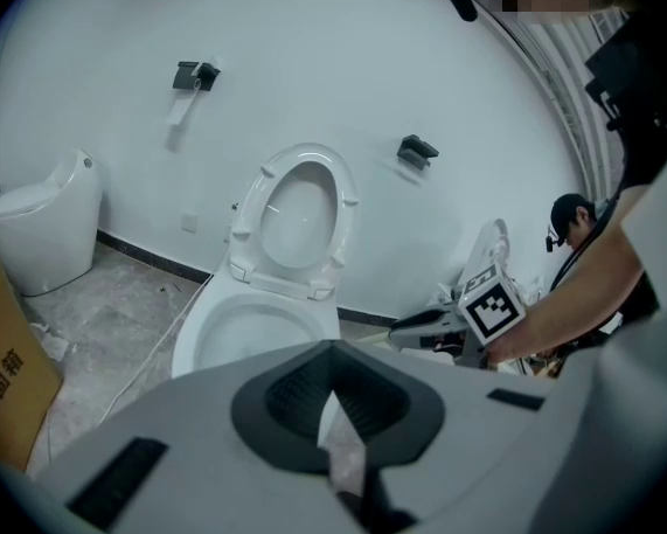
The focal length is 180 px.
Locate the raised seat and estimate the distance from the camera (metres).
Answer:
(293, 208), 0.526 metres

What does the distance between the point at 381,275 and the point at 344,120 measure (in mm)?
856

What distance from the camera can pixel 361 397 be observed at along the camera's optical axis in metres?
0.08

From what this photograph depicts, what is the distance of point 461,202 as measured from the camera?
0.92 m

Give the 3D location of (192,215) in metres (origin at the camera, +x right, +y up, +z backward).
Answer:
(-0.727, 0.254, -0.741)

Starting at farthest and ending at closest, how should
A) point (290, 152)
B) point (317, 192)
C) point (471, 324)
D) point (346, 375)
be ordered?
point (317, 192) > point (290, 152) > point (471, 324) > point (346, 375)

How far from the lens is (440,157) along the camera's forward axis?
78.6 cm

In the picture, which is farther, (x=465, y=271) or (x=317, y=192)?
(x=465, y=271)

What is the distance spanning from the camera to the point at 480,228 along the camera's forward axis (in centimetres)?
102.5

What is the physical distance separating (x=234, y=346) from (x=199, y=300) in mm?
199

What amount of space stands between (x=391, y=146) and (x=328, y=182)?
1.694 feet

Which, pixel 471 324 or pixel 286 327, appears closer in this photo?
pixel 471 324

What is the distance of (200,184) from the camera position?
2.245ft

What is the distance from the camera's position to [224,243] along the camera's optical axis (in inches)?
32.72

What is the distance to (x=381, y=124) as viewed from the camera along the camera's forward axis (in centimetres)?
68.5

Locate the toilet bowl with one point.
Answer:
[214, 331]

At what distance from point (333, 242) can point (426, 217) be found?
720 mm

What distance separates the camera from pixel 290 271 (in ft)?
1.68

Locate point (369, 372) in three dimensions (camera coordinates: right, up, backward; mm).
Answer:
(16, -47, -71)
